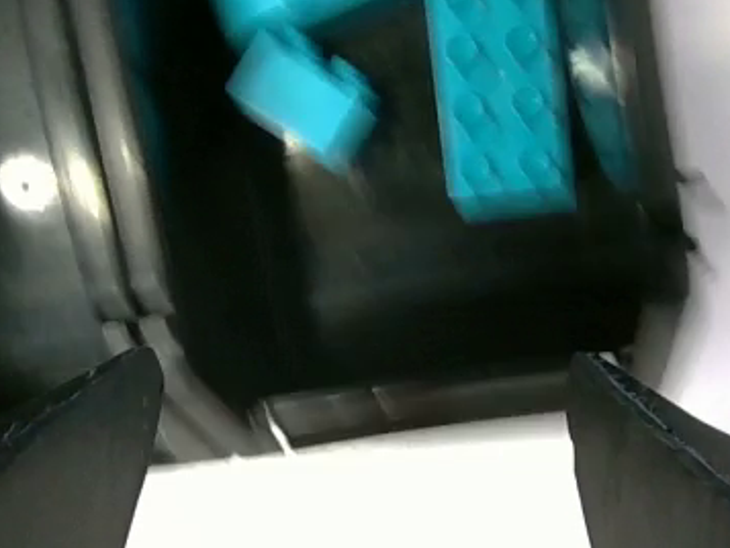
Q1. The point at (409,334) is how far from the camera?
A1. Around 25.2cm

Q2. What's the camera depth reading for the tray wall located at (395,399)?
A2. Around 21.2cm

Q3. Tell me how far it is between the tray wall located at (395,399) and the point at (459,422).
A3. Around 1.9cm

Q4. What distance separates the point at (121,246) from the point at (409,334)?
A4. Around 10.4cm

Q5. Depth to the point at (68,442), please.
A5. Around 11.0cm

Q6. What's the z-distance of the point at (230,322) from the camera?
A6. Around 21.3cm

